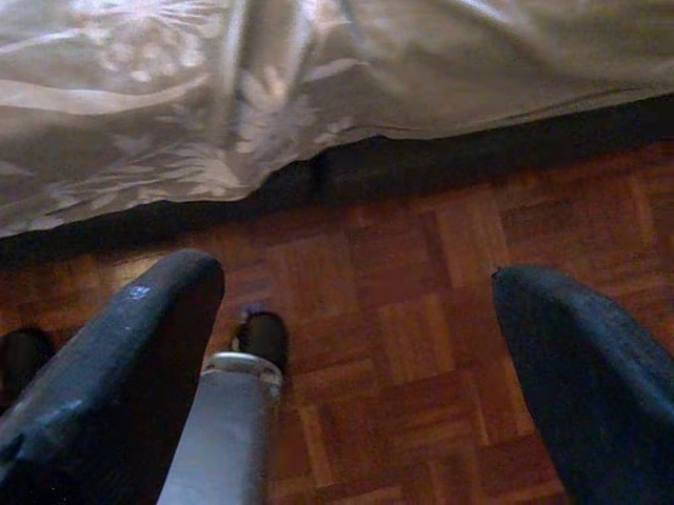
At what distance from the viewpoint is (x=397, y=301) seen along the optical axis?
0.684 metres

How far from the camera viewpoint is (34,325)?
0.658 meters

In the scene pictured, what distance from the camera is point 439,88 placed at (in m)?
0.319

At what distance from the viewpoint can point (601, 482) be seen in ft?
0.220

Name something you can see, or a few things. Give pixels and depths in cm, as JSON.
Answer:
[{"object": "dark wooden parquet floor", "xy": [421, 338], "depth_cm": 68.7}]

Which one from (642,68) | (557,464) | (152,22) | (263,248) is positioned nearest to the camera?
(557,464)

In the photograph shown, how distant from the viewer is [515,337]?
0.304 feet

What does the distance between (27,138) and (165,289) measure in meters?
0.249

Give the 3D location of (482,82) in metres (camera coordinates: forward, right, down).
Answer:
(0.335, 0.116, -0.132)

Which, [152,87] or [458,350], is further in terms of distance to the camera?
[458,350]

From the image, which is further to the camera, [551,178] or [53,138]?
[551,178]

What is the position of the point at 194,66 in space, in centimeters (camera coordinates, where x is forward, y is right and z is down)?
(24.8, -8.3, -10.7)

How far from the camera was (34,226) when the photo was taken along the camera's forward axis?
0.361 meters

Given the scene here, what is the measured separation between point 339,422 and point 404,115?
1.733 feet

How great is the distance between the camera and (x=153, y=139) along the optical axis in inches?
10.93

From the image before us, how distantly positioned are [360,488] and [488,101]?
0.631 metres

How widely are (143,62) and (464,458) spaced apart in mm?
721

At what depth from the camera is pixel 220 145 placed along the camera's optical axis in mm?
308
